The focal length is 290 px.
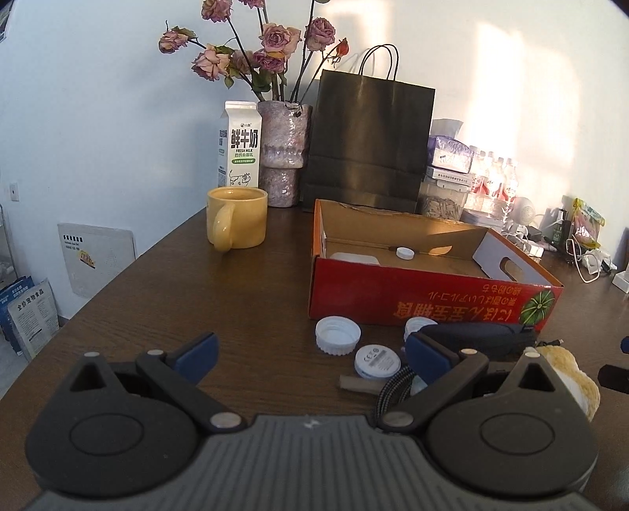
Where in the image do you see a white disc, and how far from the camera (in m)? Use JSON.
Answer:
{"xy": [377, 362], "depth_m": 0.237}

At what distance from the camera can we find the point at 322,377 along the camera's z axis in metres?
0.229

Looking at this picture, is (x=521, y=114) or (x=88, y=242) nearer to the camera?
(x=521, y=114)

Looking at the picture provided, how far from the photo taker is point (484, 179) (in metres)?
0.660

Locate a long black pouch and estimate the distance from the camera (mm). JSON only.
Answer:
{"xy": [476, 338], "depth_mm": 208}

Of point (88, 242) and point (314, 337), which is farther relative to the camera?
point (88, 242)

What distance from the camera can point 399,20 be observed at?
0.537 meters

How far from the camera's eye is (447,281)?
27.0cm

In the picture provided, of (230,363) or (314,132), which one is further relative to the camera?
(314,132)

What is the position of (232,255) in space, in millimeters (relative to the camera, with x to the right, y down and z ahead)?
(-116, -10, 415)

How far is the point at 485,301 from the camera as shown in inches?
11.07

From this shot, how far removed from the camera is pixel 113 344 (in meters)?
0.220

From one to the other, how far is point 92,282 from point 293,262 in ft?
3.238

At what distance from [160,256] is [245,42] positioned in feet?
1.969

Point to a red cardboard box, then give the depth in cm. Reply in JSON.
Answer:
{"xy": [433, 299], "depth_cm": 28.0}

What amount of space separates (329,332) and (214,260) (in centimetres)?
21.5

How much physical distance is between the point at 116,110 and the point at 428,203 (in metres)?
0.937

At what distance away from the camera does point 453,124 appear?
0.548m

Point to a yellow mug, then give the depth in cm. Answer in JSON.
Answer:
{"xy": [236, 222], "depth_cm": 40.9}

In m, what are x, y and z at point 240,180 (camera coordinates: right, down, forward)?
(-0.149, -0.170, 0.583)

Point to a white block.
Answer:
(355,258)

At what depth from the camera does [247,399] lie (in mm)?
199

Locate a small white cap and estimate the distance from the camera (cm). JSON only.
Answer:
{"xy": [405, 252], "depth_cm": 46.7}
